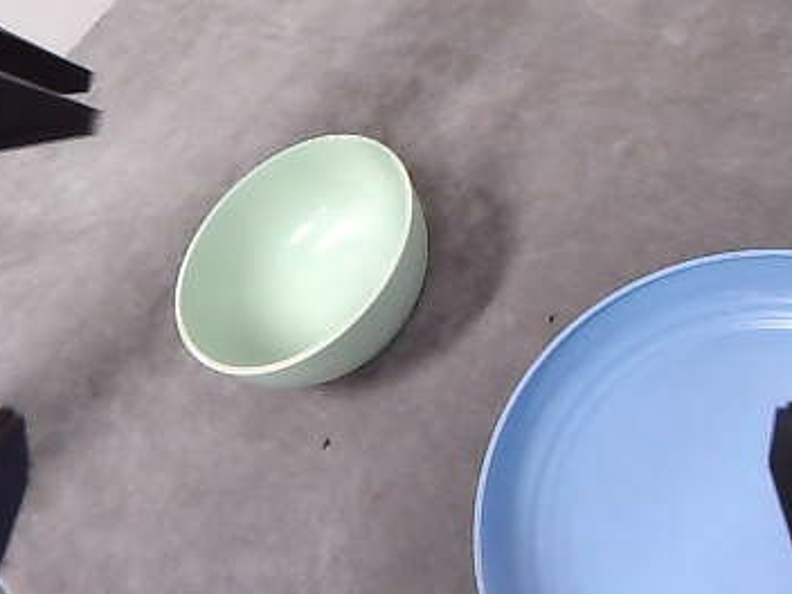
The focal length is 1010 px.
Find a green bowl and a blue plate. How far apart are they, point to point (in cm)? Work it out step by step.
Green bowl: at (302, 271), depth ≈ 55.1 cm
Blue plate: at (642, 592), depth ≈ 36.3 cm
Gap in the image plane ≈ 17.1 cm
Depth gap = 55.1 - 36.3 = 18.8 cm
Straight-line distance = √(gap in the image plane² + depth gap²) = √(17.1² + 18.8²) = 25.4 cm
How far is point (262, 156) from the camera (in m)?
0.63
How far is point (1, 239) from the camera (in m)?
0.73
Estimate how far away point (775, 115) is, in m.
0.46
